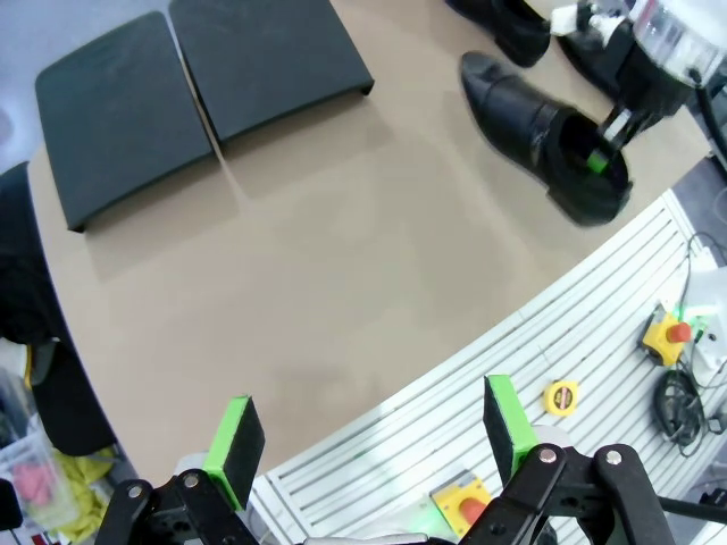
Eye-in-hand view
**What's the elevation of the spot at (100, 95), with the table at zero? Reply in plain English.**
Measured up from the table, the spot at (100, 95) is at 3.7 in.

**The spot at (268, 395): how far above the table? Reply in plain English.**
The spot at (268, 395) is 0.0 in above the table.

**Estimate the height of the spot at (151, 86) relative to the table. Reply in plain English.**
Measured up from the table, the spot at (151, 86) is at 3.6 in.

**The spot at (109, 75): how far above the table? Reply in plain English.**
Measured up from the table, the spot at (109, 75) is at 3.9 in.

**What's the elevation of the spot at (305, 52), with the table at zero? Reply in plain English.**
Relative to the table, the height of the spot at (305, 52) is 3.1 in.

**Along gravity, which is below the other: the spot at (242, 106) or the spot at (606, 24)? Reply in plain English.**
Of the spot at (242, 106) and the spot at (606, 24), the spot at (242, 106) is lower.

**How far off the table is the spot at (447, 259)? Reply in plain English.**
The spot at (447, 259) is 0.0 in above the table.

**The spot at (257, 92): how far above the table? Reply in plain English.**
The spot at (257, 92) is 2.8 in above the table.

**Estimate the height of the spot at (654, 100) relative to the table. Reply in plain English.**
The spot at (654, 100) is 10.8 in above the table.

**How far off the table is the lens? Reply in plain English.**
The camera is 19.4 in above the table.

